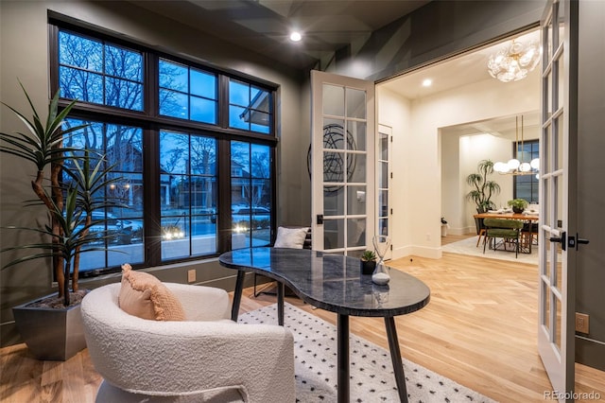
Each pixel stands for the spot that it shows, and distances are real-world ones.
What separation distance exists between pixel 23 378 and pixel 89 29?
2.76 m

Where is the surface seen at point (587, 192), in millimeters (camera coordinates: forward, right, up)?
(1839, 1928, 61)

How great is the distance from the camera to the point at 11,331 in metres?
2.05

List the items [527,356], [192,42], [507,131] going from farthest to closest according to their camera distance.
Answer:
[507,131]
[192,42]
[527,356]

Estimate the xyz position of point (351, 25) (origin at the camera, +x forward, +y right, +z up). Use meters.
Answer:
(2.92, 0.52, 1.89)

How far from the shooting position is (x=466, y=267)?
4.34 m

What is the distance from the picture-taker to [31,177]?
2115 millimetres

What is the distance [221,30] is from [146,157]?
1612 mm

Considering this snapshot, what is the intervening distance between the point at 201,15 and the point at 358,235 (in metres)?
2.80

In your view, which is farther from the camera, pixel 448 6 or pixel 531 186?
pixel 531 186

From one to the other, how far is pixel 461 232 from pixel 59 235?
8610 mm

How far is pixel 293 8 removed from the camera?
265cm

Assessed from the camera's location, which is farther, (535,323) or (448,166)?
(448,166)

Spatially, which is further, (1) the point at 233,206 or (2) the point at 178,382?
(1) the point at 233,206

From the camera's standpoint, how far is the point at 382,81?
3.01 m

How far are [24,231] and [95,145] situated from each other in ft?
2.95

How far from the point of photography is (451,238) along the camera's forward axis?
7.07 meters

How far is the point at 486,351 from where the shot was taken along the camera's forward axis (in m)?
1.99

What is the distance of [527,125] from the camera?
6.74m

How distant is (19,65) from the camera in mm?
2074

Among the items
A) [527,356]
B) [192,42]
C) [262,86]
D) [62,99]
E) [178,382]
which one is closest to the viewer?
[178,382]

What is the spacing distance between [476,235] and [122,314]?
891 cm

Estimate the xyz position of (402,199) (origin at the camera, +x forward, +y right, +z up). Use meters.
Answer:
(5.08, 1.86, 0.04)
